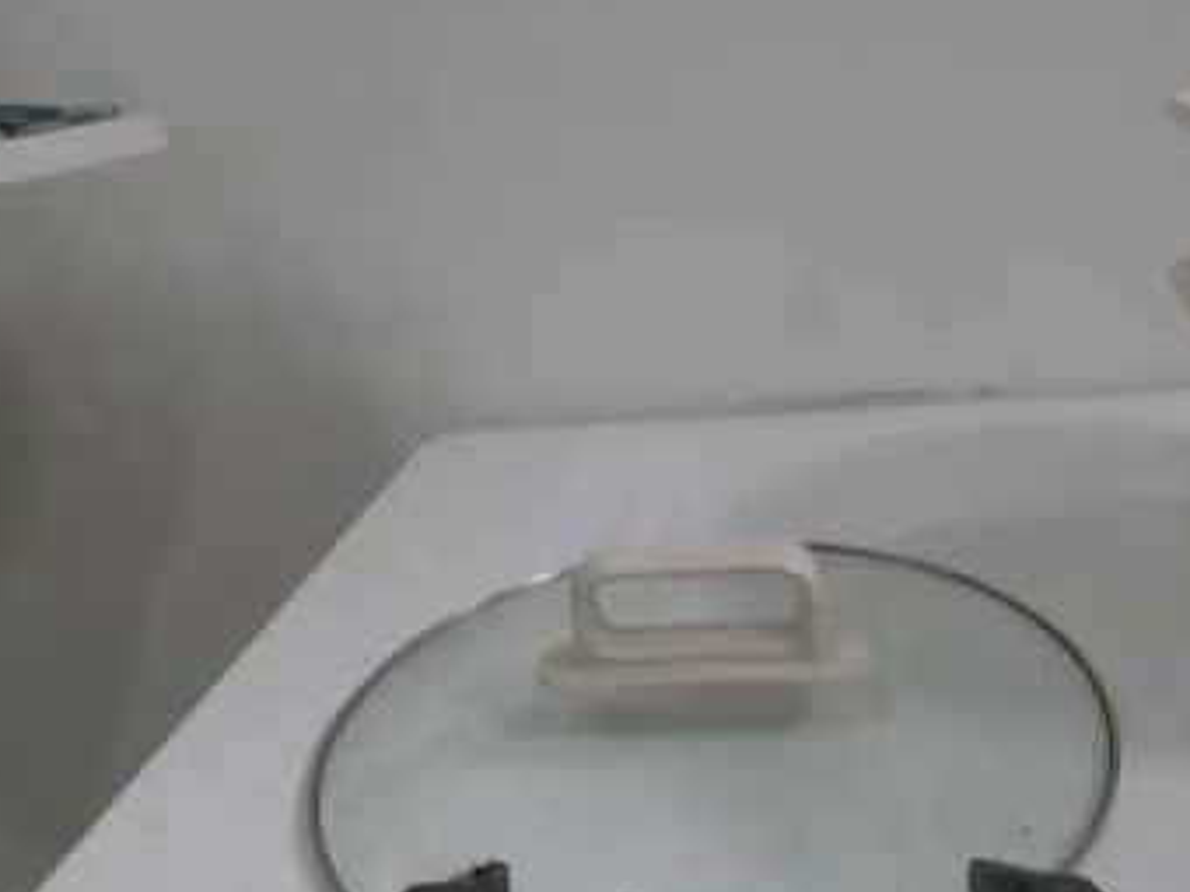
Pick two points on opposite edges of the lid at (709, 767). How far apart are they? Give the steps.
Real span ≈ 27.7 cm
Opposite edges: (308, 781), (1113, 753)
Apparent span = √((1113 - 308)² + (781 - 753)²) = 805 px
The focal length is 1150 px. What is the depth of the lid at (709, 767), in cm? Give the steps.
Depth = focal length · real span / apparent span = 1150 · 27.7 / 805 = 39.6 cm
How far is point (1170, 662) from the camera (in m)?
0.43
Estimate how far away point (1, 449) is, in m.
0.79
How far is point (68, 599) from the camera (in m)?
0.85
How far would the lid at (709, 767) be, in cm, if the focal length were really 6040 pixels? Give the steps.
Depth = focal length · real span / apparent span = 6040 · 27.7 / 805 = 207.8 cm
